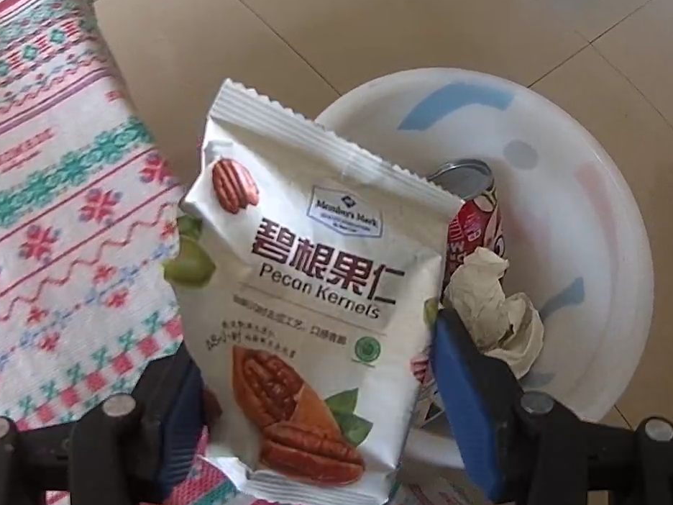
Query: Is the white tissue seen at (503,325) to the left or right of the pecan bag seen at (303,276) in the image?
Result: right
Query: From the camera's point of view, does the pecan bag seen at (303,276) need to move closer or farther to get to the white tissue?
Result: farther
Query: Considering only width, is the pecan bag seen at (303,276) too wide to pass between fingers opened to 0.03 meters?
Result: yes
